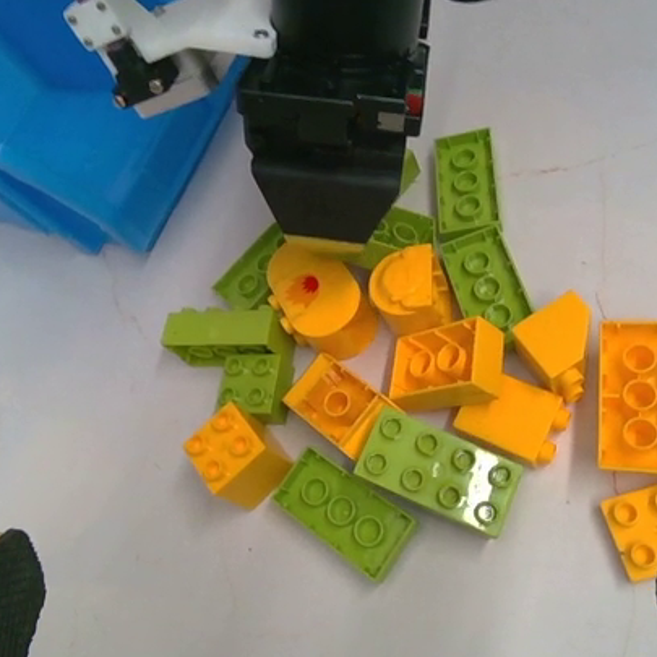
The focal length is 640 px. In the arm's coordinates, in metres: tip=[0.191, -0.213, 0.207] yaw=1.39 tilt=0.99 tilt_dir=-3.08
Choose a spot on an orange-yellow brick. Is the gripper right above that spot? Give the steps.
Orange-yellow brick: pixel (445, 367)
Spot straight below the gripper: (514, 630)
Error right in the picture ≈ -0.012 m
Error up in the picture ≈ 0.105 m
Picture right, in the arm's axes = (cos(yaw), sin(yaw)) = (cos(1.39), sin(1.39)) = (0.180, 0.984)
Picture up, in the arm's axes = (-sin(yaw), cos(yaw)) = (-0.984, 0.180)
Move = error right × picture right + error up × picture up = -0.012 × (0.180, 0.984) + 0.105 × (-0.984, 0.180) = (-0.105, 0.007) m
Target = tip + move = (0.191, -0.213) + (-0.105, 0.007) = (0.086, -0.206) m
Distance to move = √((-0.105)² + 0.007²) = 0.105 m
Lined up (within 0.02 m)? 0.105 ≥ 0.02, so no
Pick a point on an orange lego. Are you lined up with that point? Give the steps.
Orange lego: pixel (639, 352)
Spot straight below the gripper: (514, 630)
Error right in the picture ≈ 0.068 m
Error up in the picture ≈ 0.103 m
Picture right, in the arm's axes = (cos(yaw), sin(yaw)) = (cos(1.39), sin(1.39)) = (0.180, 0.984)
Picture up, in the arm's axes = (-sin(yaw), cos(yaw)) = (-0.984, 0.180)
Move = error right × picture right + error up × picture up = 0.068 × (0.180, 0.984) + 0.103 × (-0.984, 0.180) = (-0.089, 0.085) m
Target = tip + move = (0.191, -0.213) + (-0.089, 0.085) = (0.102, -0.128) m
Distance to move = √((-0.089)² + 0.085²) = 0.123 m
Lined up (within 0.02 m)? 0.123 ≥ 0.02, so no
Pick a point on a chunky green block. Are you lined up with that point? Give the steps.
Chunky green block: pixel (333, 505)
Spot straight below the gripper: (514, 630)
Error right in the picture ≈ -0.072 m
Error up in the picture ≈ 0.054 m
Picture right, in the arm's axes = (cos(yaw), sin(yaw)) = (cos(1.39), sin(1.39)) = (0.180, 0.984)
Picture up, in the arm's axes = (-sin(yaw), cos(yaw)) = (-0.984, 0.180)
Move = error right × picture right + error up × picture up = -0.072 × (0.180, 0.984) + 0.054 × (-0.984, 0.180) = (-0.066, -0.061) m
Target = tip + move = (0.191, -0.213) + (-0.066, -0.061) = (0.125, -0.274) m
Distance to move = √((-0.066)² + (-0.061)²) = 0.090 m
Lined up (within 0.02 m)? 0.090 ≥ 0.02, so no
